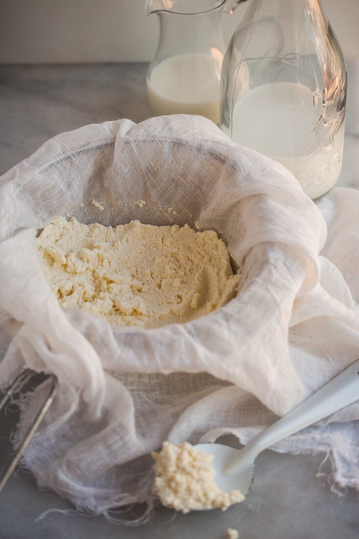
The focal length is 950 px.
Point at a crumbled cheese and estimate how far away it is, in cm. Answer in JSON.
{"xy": [137, 271], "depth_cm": 69.9}
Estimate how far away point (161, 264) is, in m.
0.703
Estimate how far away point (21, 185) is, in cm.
67.9
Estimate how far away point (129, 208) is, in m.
0.737
